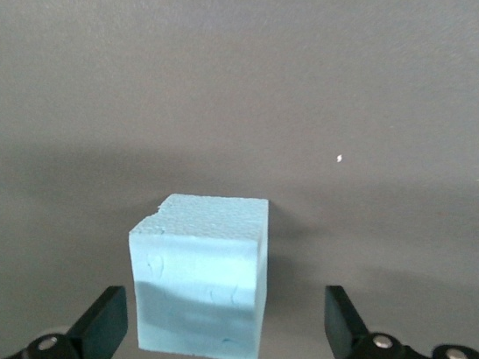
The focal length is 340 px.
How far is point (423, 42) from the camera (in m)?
0.17
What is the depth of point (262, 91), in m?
0.18
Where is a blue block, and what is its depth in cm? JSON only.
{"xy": [199, 253], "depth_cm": 14.3}
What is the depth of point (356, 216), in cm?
19.5
